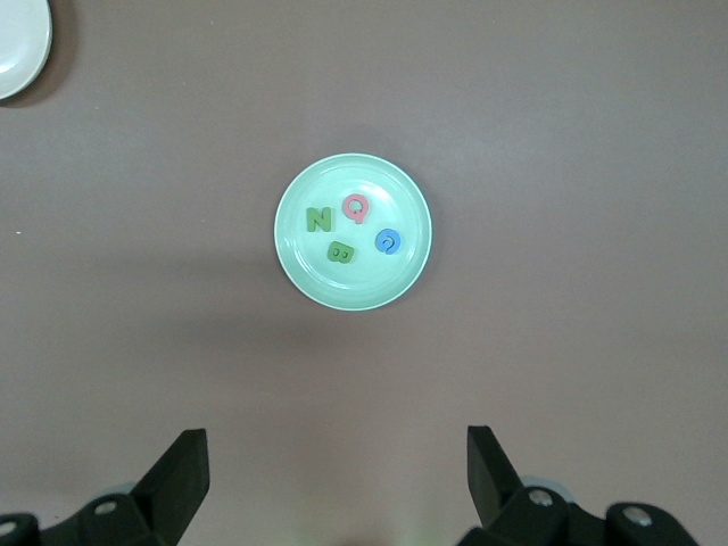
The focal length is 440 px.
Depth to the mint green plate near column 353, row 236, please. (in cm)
57.7 cm
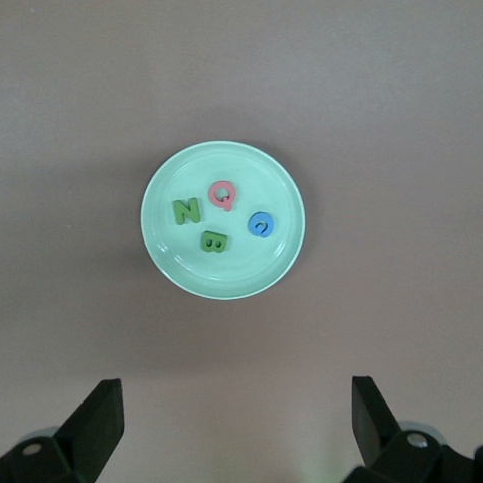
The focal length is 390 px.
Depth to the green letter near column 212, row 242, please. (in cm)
49.5 cm
